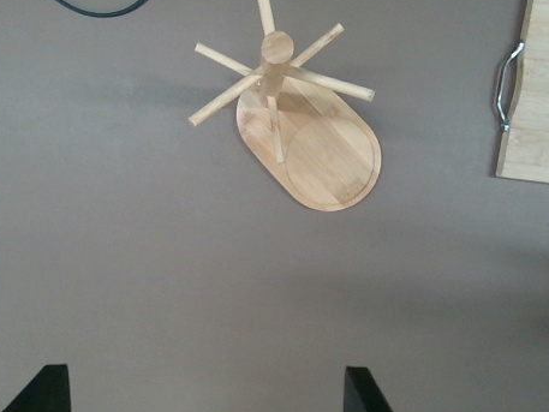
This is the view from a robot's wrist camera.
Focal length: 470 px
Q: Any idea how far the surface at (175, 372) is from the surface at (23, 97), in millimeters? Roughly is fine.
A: 446 millimetres
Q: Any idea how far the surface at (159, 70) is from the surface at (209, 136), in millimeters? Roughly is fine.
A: 112 millimetres
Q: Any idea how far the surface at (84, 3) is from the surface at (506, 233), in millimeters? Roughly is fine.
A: 658 millimetres
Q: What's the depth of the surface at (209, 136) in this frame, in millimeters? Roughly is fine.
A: 638 millimetres
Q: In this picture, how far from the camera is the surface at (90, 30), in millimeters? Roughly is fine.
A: 617 millimetres
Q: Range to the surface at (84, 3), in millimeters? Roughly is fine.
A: 613 millimetres
